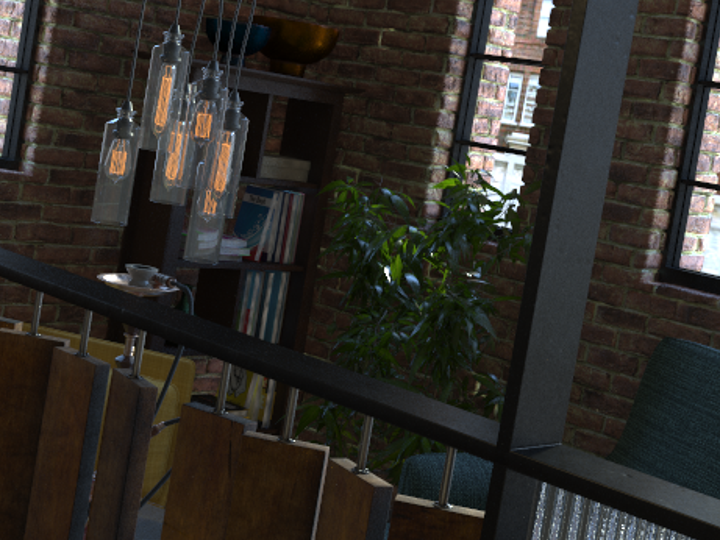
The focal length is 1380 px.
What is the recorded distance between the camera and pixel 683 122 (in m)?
4.22

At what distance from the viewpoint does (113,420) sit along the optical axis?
1.08 metres

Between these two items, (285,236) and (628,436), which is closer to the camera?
(628,436)

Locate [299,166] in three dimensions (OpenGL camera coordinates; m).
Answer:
(-0.22, 0.37, -4.92)

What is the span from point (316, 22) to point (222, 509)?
4.38 meters

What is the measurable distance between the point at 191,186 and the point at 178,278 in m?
2.21

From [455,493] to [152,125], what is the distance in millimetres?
1527

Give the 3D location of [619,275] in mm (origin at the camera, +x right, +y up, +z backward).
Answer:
(806, -16, -4268)

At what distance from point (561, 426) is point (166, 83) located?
2147 mm

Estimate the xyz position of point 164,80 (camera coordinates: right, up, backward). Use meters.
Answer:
(-0.41, 0.39, -2.85)

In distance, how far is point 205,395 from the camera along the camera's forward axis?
16.4 feet

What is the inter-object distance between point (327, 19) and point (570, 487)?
15.0 feet

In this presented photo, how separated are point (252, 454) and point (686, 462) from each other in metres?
2.96

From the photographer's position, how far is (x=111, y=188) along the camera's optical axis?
2.96 m

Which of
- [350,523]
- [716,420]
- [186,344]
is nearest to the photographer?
[350,523]

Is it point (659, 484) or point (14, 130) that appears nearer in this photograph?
point (659, 484)

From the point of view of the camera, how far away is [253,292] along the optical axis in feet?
16.0

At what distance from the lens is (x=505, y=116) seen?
4763 millimetres

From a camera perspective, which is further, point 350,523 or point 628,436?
point 628,436

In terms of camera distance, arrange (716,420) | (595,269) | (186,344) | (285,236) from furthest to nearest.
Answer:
(285,236) > (595,269) > (716,420) > (186,344)

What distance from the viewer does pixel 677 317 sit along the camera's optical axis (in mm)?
4123

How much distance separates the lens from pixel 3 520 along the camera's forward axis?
1.17m

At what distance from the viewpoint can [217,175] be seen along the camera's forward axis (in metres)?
2.92
